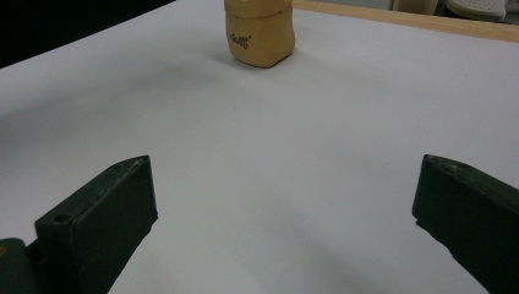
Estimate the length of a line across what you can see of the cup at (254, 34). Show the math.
Real span ≈ 7.8 cm
Edge pixels: (227, 34), (294, 34)
Span in the image = 294 - 227 = 67 px
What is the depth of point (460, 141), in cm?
19.2
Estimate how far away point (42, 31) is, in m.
0.555
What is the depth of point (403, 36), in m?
0.319
